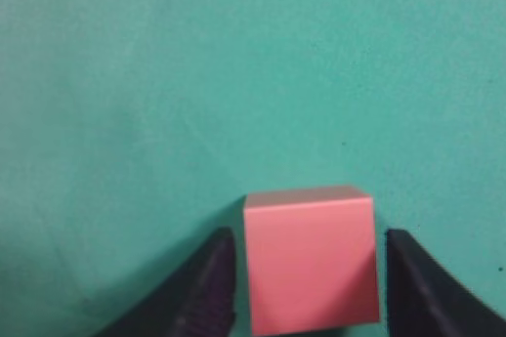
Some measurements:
fingertips to the pink-topped cube block (centimetres): right by 0.1 / down by 0.2 / back by 0.8
